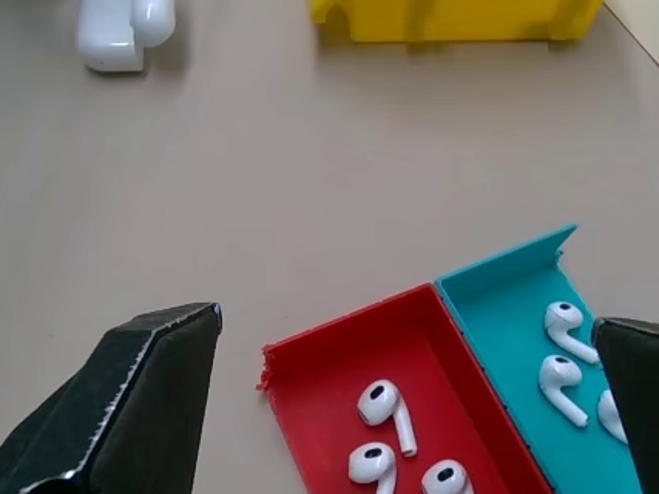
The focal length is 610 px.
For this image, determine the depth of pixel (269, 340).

about 24.5 centimetres

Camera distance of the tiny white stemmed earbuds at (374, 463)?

about 21.2 centimetres

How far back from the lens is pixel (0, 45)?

about 32.7 centimetres

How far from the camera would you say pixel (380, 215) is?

about 28.1 centimetres

